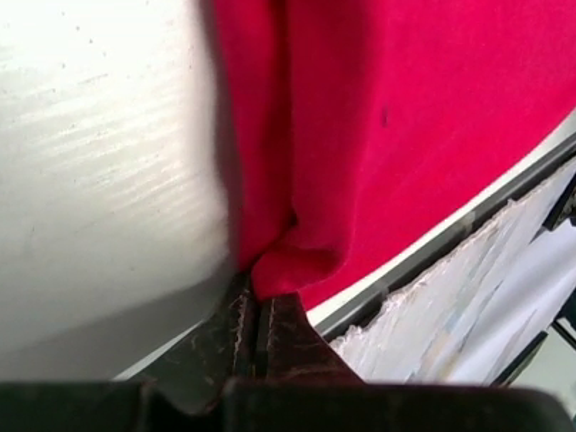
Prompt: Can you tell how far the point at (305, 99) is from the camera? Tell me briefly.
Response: About 113mm from the camera.

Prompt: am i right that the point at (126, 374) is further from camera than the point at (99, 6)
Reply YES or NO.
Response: YES

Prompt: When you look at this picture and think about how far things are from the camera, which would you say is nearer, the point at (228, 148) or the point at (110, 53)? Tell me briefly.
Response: The point at (110, 53) is in front.

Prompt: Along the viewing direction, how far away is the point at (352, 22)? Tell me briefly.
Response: That's 103mm.

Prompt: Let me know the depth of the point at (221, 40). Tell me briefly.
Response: About 101mm.

